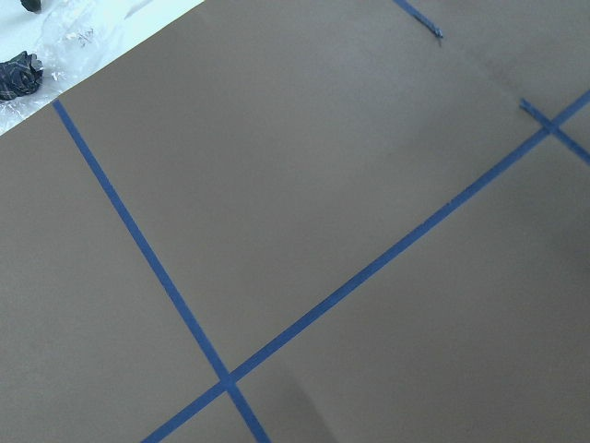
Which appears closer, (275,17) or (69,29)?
(275,17)

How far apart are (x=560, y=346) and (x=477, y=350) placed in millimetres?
68

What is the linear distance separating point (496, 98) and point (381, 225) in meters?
0.19

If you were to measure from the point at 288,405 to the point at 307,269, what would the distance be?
4.81 inches

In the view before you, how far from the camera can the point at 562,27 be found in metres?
0.47

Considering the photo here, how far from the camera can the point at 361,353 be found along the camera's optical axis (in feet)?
1.24

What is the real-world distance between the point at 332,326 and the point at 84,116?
376 mm

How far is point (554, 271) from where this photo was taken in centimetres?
38.4

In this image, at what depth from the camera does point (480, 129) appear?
44.0 cm

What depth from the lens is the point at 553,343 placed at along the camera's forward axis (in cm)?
36.4

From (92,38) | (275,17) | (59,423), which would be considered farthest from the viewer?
(92,38)

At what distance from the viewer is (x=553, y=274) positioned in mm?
383

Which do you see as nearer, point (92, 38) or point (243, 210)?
point (243, 210)

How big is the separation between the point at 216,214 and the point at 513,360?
0.31 m

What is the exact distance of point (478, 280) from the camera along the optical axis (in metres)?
0.39

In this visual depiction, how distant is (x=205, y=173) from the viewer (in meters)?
0.46

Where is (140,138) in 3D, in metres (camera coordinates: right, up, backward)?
(-0.175, 0.096, -0.486)

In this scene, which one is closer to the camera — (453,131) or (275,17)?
(453,131)

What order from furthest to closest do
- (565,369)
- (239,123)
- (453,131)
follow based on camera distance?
(239,123)
(453,131)
(565,369)

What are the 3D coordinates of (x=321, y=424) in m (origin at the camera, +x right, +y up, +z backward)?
(0.022, -0.169, -0.363)

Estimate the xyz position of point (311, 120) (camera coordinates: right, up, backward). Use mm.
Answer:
(17, 113, -468)

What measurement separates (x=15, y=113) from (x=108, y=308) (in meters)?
0.41

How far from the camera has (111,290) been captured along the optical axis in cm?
42.8
